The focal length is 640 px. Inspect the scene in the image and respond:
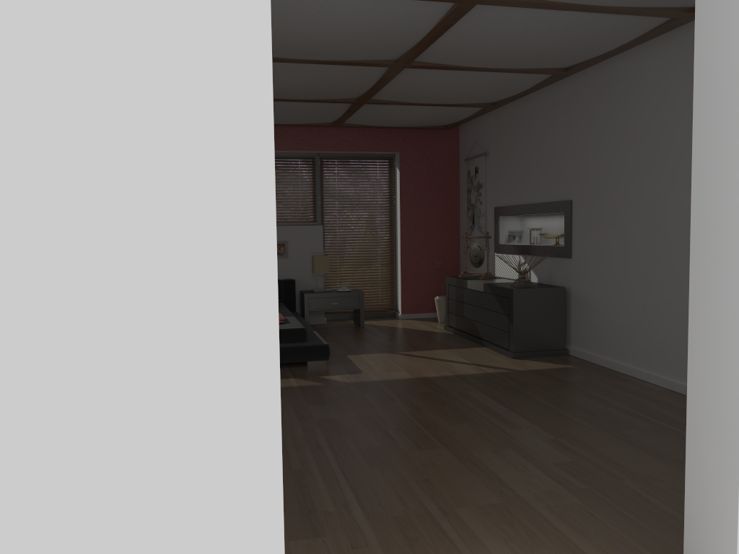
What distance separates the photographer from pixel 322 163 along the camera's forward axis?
801cm

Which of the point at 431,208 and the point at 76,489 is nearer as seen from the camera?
the point at 76,489

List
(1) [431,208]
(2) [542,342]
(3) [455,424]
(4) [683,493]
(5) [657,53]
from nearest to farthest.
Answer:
(4) [683,493] → (3) [455,424] → (5) [657,53] → (2) [542,342] → (1) [431,208]

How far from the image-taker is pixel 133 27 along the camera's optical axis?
4.21ft

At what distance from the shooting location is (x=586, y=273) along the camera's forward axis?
5427mm

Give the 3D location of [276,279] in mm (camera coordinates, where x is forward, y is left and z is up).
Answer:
(1382, 200, -5)

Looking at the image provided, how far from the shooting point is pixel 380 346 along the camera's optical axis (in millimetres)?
6235

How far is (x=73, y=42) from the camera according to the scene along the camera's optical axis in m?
1.26

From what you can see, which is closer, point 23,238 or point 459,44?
point 23,238

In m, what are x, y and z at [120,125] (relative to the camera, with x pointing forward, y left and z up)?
(1.29, 0.50, 0.30)

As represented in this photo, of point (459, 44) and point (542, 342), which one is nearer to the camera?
point (459, 44)

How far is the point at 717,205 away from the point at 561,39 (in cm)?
271

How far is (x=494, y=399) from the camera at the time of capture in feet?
13.9

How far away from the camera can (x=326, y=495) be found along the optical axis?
2734 mm

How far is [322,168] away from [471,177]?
1.84 meters

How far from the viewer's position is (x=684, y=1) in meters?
3.55

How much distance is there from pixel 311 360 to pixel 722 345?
390cm

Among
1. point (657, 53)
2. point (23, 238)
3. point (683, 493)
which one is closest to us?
point (23, 238)

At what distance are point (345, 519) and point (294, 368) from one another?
111 inches

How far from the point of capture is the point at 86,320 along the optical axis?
1.30 m

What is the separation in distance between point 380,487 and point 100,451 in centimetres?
171

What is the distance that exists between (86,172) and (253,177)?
33cm

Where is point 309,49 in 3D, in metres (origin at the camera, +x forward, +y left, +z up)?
(4.22, 0.40, 1.50)
